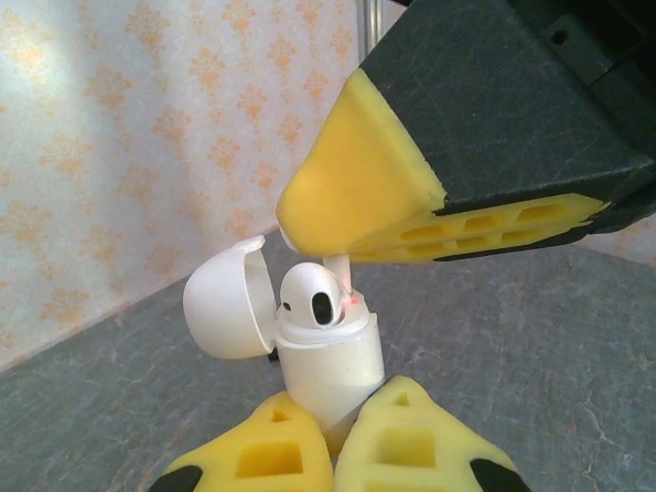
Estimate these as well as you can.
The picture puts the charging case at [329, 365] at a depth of 75 mm.
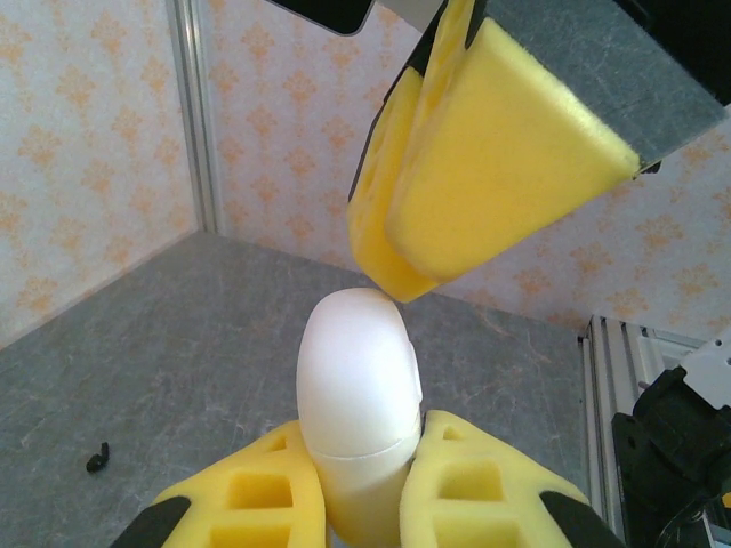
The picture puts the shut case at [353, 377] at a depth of 69 mm.
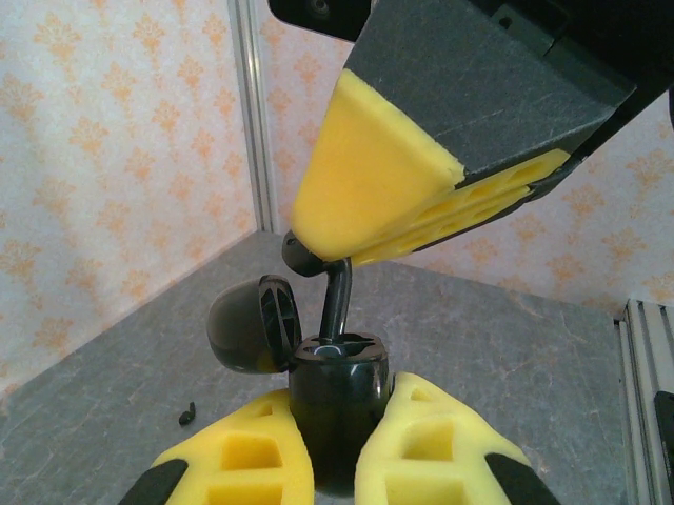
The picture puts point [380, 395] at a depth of 80 mm.
